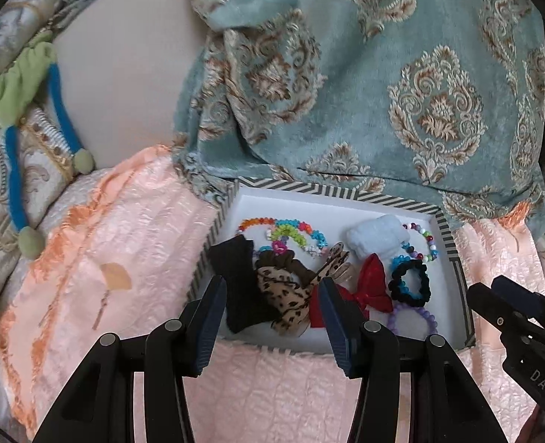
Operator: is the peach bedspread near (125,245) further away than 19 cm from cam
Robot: Yes.
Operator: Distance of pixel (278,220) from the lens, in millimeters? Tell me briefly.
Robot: Pixel (278,220) lies at roughly 319 mm from the camera.
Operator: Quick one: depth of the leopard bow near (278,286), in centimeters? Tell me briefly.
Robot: Looking through the camera, the leopard bow near (278,286) is about 21.6 cm away.
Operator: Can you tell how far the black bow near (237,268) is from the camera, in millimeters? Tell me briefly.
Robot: Measured from the camera, the black bow near (237,268) is 232 mm away.
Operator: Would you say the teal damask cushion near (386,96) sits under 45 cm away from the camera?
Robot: Yes.
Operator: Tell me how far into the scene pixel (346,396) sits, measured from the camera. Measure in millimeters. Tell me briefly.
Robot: The distance from the camera to pixel (346,396) is 169 mm.
